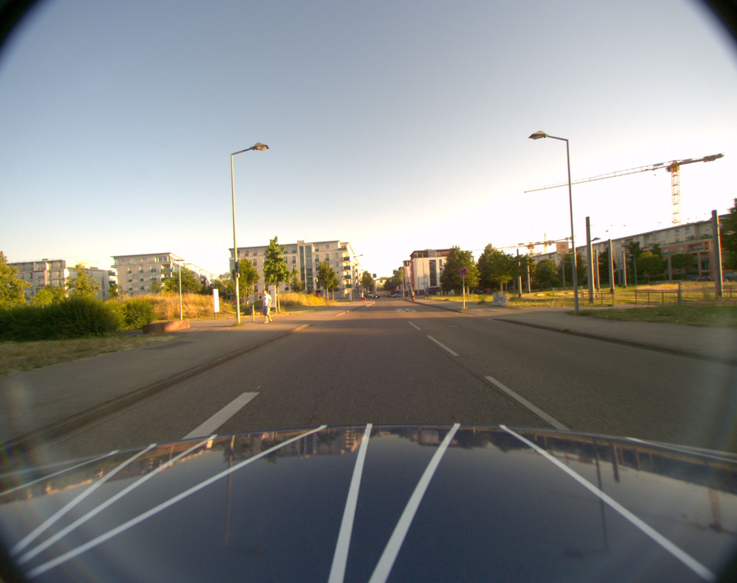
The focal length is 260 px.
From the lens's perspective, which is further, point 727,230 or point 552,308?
point 727,230

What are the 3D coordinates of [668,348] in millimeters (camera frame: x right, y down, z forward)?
(7443, 1330, 6447)

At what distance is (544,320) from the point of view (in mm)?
12099

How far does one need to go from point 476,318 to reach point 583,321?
509cm

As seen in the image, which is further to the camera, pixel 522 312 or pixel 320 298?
pixel 320 298

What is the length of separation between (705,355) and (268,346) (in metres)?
10.9

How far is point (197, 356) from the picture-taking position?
6858 mm

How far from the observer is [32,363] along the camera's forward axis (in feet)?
20.4

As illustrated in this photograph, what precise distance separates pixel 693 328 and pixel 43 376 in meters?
17.0

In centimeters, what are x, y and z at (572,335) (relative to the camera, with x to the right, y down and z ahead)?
(663, 134, 845)

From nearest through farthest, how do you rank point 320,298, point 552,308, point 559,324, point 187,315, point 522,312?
point 559,324 → point 522,312 → point 552,308 → point 187,315 → point 320,298

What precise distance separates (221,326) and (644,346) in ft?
53.4

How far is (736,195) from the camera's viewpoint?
22.5m

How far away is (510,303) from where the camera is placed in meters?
19.4

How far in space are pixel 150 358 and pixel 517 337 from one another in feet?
36.4

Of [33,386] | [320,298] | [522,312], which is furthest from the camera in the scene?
[320,298]

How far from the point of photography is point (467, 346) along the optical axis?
25.6 feet

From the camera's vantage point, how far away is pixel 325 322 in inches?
604

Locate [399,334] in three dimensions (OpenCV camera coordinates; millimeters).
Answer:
(1178, 1591, 10395)

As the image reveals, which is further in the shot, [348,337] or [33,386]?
[348,337]

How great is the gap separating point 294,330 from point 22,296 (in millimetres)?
30226

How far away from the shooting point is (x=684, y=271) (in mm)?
74881

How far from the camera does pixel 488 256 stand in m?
56.7
